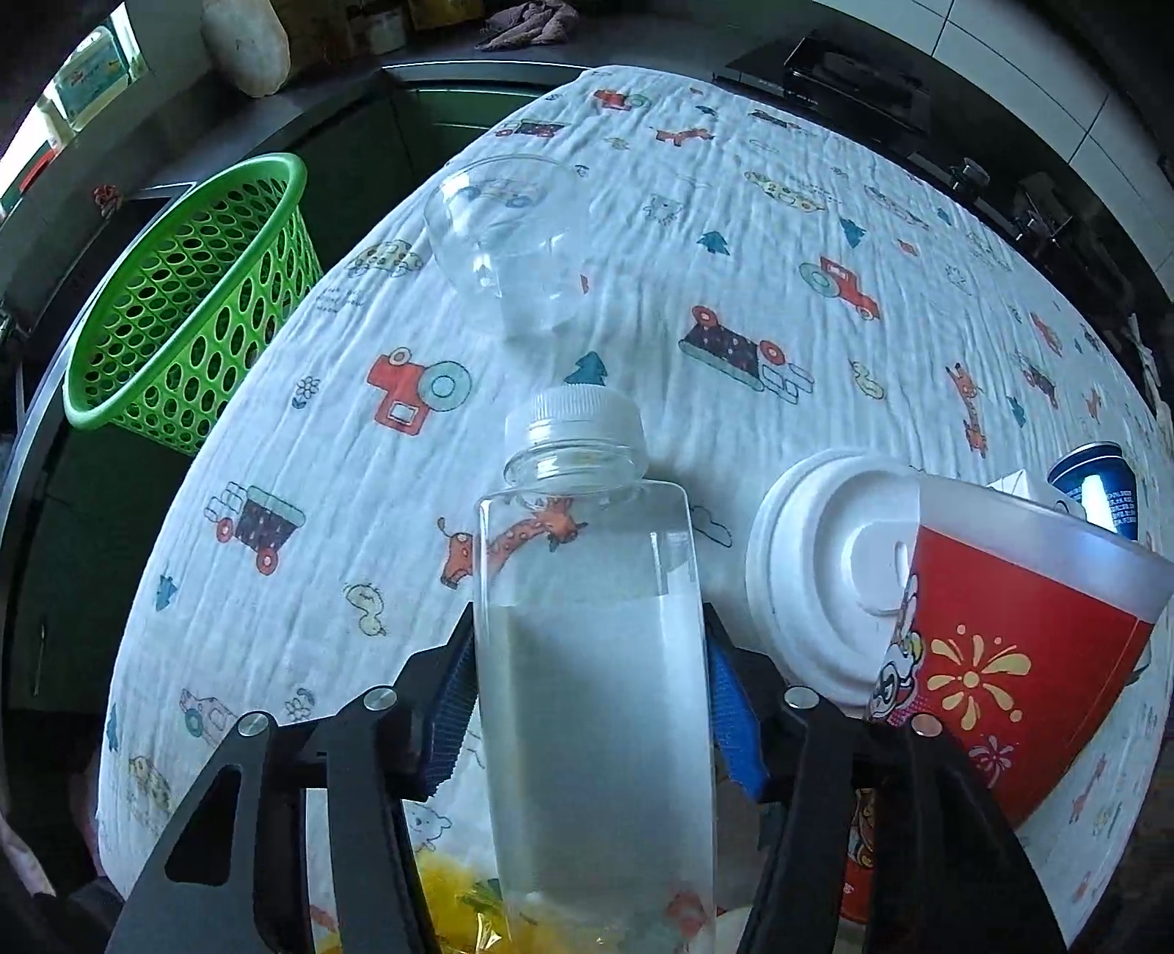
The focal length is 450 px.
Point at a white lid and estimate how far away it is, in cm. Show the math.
Pixel: (569, 412)
Edge pixels: (507, 418), (643, 431)
Apparent size = √((643 − 507)² + (431 − 418)²) = 137 px
True size ≈ 3.7 cm
Distance = focal length × true size ÷ apparent size = 450 × 3.7 ÷ 137 = 12.2 cm
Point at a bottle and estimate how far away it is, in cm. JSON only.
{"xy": [585, 564], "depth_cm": 10.5}
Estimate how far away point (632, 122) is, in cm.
22.8
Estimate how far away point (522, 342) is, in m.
0.16
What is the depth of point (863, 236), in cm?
19.4
